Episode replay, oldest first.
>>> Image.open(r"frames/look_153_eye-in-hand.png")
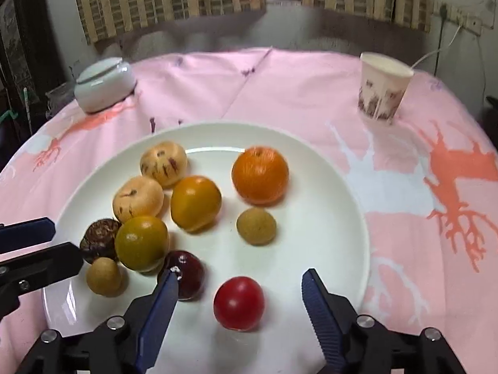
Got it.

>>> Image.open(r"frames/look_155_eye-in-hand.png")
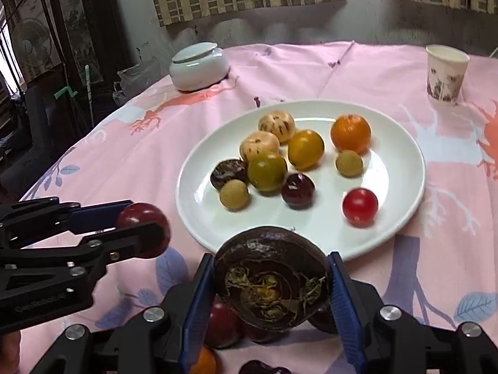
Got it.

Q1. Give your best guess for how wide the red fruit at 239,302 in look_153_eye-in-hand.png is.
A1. The red fruit at 239,302 in look_153_eye-in-hand.png has a width of 29 mm.

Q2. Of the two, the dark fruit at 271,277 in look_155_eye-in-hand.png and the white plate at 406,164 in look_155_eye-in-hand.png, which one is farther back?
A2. In terms of distance to the camera, between the dark fruit at 271,277 in look_155_eye-in-hand.png and the white plate at 406,164 in look_155_eye-in-hand.png the larger belongs to the white plate.

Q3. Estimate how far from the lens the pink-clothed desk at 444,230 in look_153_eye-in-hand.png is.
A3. The distance from the camera to the pink-clothed desk at 444,230 in look_153_eye-in-hand.png comes out to 161 mm.

